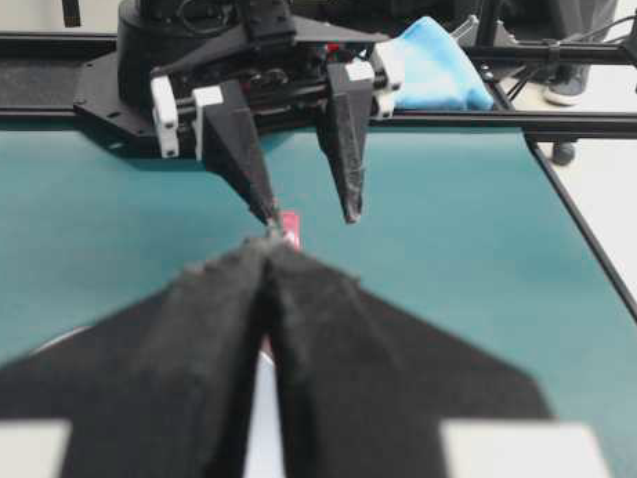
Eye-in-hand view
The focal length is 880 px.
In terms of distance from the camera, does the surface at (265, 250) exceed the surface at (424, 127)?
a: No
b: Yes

a

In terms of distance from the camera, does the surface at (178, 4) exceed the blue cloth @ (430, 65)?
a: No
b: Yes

a

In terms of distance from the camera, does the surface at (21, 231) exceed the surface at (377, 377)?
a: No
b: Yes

b

